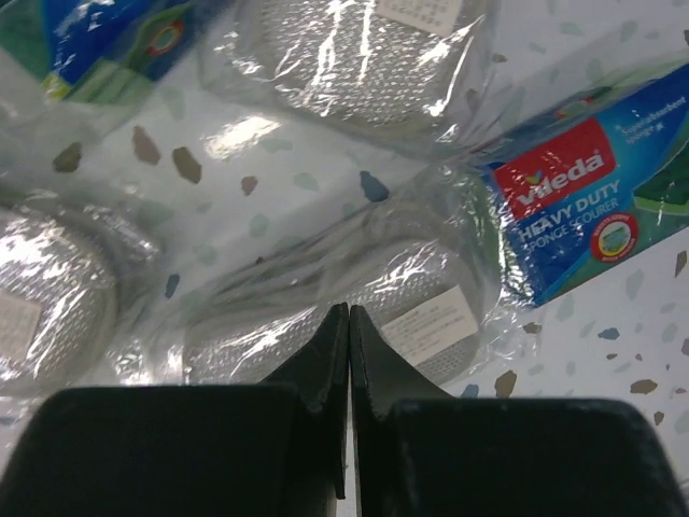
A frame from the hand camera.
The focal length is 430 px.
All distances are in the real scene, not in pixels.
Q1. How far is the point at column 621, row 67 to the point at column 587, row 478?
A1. In the real scene, the point at column 621, row 67 and the point at column 587, row 478 are separated by 28.5 centimeters, point to point.

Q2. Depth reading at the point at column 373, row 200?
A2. The camera depth at the point at column 373, row 200 is 24.6 centimeters.

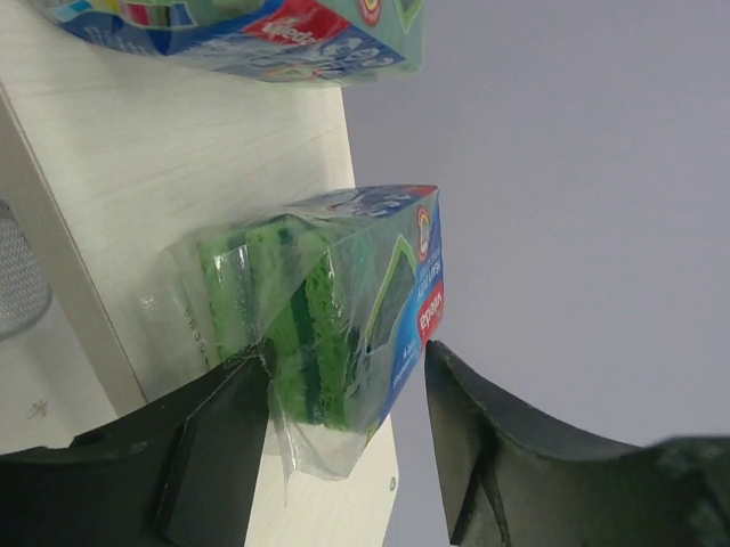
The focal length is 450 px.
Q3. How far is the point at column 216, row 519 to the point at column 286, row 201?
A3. In the real scene, the point at column 216, row 519 and the point at column 286, row 201 are separated by 13.6 centimeters, point to point.

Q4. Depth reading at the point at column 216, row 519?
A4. The camera depth at the point at column 216, row 519 is 9.3 centimeters.

